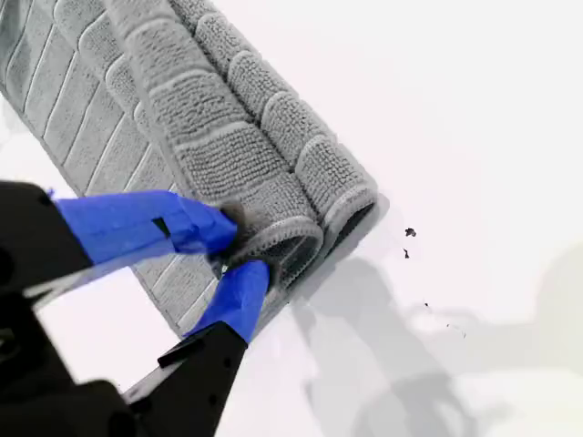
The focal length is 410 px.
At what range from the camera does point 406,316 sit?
0.545 ft

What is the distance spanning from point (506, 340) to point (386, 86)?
4.07 inches

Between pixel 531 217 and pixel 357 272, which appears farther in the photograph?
pixel 357 272

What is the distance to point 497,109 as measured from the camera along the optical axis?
0.141 m

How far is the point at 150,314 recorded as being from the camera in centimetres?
24.8

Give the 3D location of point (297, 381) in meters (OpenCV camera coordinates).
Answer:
(0.001, 0.077, 0.196)

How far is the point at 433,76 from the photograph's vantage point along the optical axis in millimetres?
150

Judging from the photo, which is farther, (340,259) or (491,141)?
(340,259)

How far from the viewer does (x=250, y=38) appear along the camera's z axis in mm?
189

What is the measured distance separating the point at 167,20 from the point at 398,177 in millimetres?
105

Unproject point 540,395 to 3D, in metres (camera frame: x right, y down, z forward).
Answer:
(0.086, 0.062, 0.144)

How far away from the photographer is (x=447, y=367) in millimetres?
160

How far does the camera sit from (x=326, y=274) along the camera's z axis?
0.183m

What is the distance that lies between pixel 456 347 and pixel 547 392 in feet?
0.105

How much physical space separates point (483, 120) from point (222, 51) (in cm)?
9.6

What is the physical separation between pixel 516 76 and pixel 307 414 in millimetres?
165

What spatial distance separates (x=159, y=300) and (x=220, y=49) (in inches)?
5.91

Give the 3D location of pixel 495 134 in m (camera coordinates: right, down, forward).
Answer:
(0.069, -0.029, 0.143)

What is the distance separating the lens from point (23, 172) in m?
0.321

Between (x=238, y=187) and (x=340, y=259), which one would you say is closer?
(x=238, y=187)

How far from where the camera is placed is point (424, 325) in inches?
6.42
